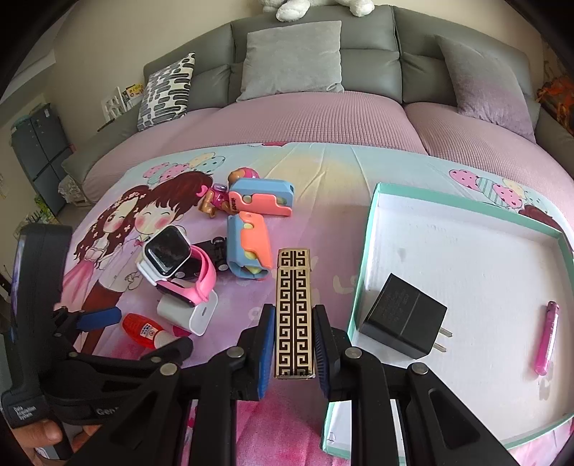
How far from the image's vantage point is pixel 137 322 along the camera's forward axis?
0.164m

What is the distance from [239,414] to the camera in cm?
12.6

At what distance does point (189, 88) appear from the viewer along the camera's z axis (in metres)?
0.797

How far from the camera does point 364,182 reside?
25.7 centimetres

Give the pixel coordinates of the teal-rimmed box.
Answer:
(362, 287)

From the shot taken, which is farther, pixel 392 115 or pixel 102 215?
pixel 392 115

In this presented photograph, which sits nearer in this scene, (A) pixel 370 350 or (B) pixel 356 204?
(A) pixel 370 350

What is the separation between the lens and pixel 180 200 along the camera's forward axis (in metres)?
0.296

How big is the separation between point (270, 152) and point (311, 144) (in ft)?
0.238

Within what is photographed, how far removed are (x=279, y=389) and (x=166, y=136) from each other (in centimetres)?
90.6

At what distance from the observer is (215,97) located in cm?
85.2

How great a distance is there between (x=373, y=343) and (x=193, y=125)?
0.798 metres

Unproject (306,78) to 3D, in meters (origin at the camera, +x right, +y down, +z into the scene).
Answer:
(0.053, -0.617, 0.597)

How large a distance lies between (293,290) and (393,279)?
2.80 inches

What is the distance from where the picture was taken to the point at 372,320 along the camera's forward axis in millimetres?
128

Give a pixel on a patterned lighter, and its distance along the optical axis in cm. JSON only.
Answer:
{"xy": [294, 312], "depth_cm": 11.4}

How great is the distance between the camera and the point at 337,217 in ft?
0.752

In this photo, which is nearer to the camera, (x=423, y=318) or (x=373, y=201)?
(x=423, y=318)

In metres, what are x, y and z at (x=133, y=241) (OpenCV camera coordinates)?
(-0.234, -0.018, 0.266)
